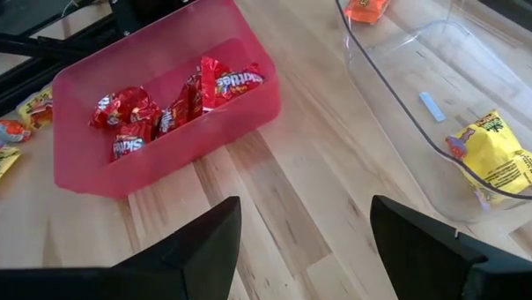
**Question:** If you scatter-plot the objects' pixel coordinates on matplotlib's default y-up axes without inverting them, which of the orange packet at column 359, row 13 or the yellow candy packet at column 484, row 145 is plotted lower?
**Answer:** The orange packet

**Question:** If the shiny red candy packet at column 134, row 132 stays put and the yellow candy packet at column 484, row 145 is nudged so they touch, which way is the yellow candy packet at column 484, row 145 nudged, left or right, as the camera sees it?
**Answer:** Left

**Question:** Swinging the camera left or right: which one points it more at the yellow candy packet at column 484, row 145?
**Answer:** Right

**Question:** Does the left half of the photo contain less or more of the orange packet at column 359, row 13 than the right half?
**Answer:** Less

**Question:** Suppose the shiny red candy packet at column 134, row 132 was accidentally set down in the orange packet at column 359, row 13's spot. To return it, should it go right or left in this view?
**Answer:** Left

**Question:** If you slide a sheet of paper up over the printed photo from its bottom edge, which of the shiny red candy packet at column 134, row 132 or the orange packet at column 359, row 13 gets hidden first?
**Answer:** The shiny red candy packet

